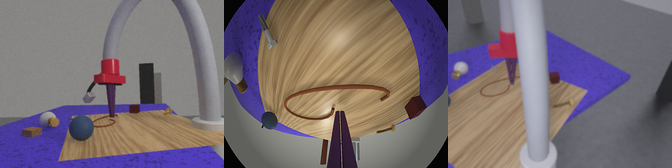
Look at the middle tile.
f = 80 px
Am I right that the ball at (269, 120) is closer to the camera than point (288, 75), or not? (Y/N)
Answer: N
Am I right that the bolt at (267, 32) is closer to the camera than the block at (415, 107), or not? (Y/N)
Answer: Y
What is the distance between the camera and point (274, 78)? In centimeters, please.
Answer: 8.1 centimeters
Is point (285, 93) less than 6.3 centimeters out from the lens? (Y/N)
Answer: N
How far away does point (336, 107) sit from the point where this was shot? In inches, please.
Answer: 4.3 inches
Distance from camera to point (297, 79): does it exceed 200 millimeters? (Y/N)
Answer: N
